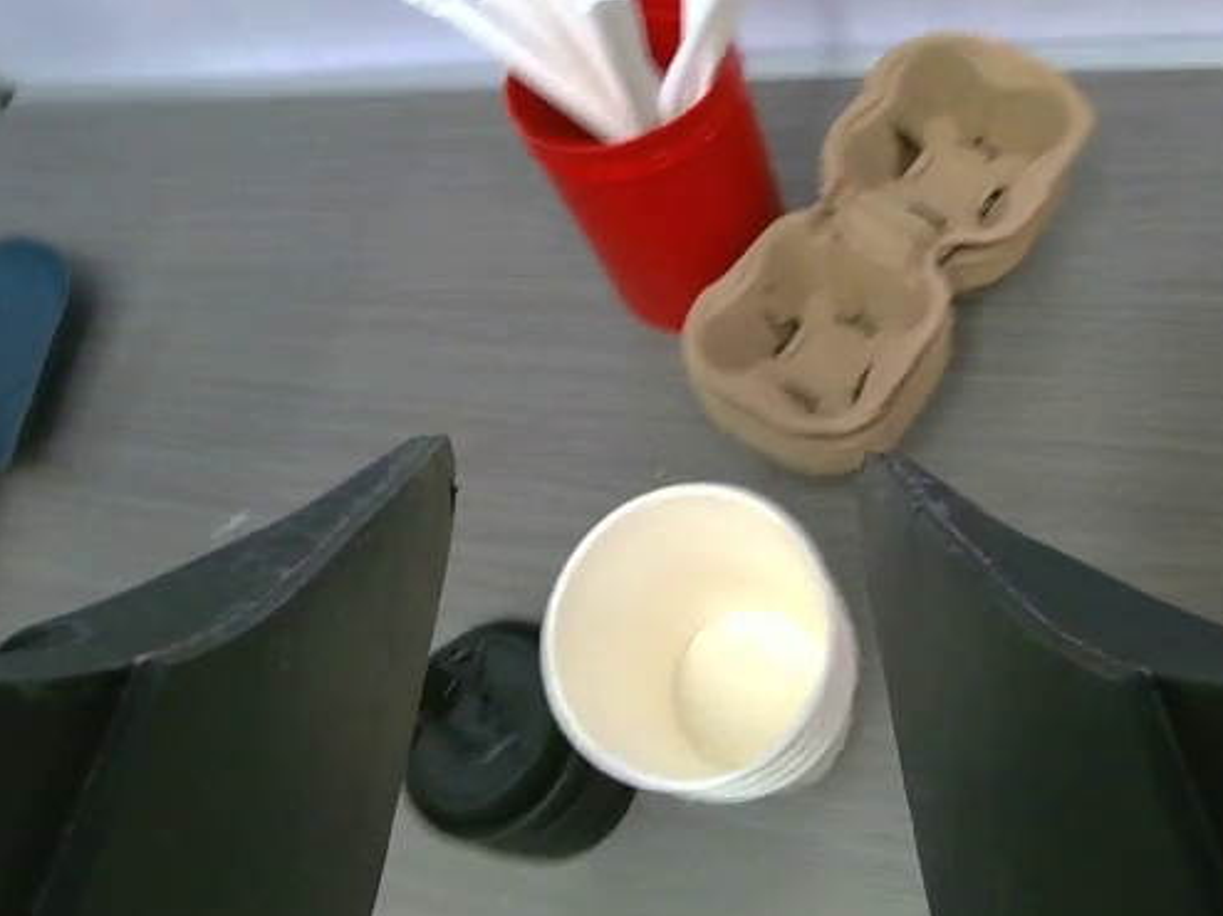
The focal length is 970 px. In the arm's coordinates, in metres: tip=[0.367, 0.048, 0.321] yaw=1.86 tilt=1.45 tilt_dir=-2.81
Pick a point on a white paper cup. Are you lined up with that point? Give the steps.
White paper cup: pixel (696, 639)
Going straight down, the gripper lands at: (812, 707)
Offset right in the image ≈ -0.051 m
Offset up in the image ≈ 0.040 m
Image right, in the arm's axes = (cos(yaw), sin(yaw)) = (cos(1.86), sin(1.86)) = (-0.285, 0.958)
Image up, in the arm's axes = (-sin(yaw), cos(yaw)) = (-0.958, -0.285)
Move = offset right × image right + offset up × image up = -0.051 × (-0.285, 0.958) + 0.040 × (-0.958, -0.285) = (-0.024, -0.060) m
Goal = tip + move = (0.367, 0.048) + (-0.024, -0.060) = (0.343, -0.012) m
Distance to move = √((-0.024)² + (-0.060)²) = 0.065 m
Lined up (within 0.02 m)? 0.065 ≥ 0.02, so no
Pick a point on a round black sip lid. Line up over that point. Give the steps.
Round black sip lid: pixel (498, 781)
Going straight down, the gripper lands at: (812, 707)
Offset right in the image ≈ -0.129 m
Offset up in the image ≈ -0.006 m
Image right, in the arm's axes = (cos(yaw), sin(yaw)) = (cos(1.86), sin(1.86)) = (-0.285, 0.958)
Image up, in the arm's axes = (-sin(yaw), cos(yaw)) = (-0.958, -0.285)
Move = offset right × image right + offset up × image up = -0.129 × (-0.285, 0.958) + (-0.006) × (-0.958, -0.285) = (0.043, -0.122) m
Goal = tip + move = (0.367, 0.048) + (0.043, -0.122) = (0.410, -0.074) m
Distance to move = √(0.043² + (-0.122)²) = 0.129 m
Lined up already (within 0.02 m)? 0.129 ≥ 0.02, so no
